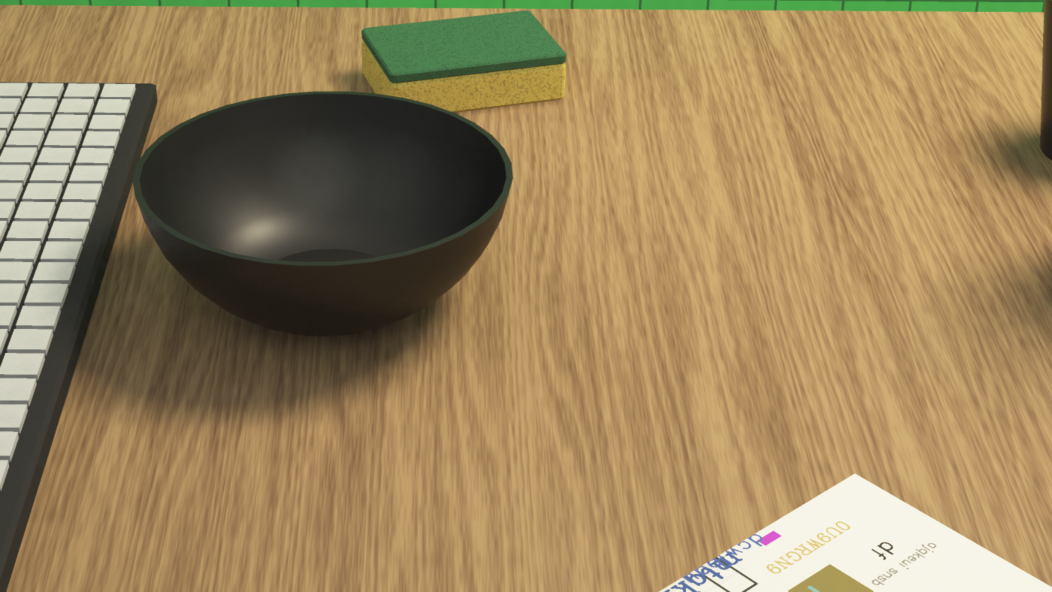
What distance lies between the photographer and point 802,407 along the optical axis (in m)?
0.83

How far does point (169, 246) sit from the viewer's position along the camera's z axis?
0.83m

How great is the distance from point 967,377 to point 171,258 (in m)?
0.35

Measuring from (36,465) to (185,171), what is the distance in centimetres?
19.2

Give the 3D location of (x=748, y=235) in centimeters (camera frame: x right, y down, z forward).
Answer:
(10.8, -2.9, 95.7)

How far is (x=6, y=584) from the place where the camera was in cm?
71.2

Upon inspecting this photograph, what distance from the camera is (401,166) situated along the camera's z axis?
93.8 centimetres

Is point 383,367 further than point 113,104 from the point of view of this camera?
No

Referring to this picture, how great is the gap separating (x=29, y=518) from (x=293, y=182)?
24.7 cm

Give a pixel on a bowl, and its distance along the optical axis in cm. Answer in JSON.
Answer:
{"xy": [324, 206], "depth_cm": 94.1}

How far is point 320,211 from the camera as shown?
37.00 inches

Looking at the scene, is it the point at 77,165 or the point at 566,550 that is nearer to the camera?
the point at 566,550

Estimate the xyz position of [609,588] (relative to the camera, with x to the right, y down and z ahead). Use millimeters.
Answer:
(31, 108, 725)

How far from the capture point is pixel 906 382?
2.782 feet

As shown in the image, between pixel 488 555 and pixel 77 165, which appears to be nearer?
pixel 488 555

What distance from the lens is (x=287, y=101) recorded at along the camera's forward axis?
935mm

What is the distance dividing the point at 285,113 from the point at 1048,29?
39.0cm

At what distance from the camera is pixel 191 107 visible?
41.94 inches
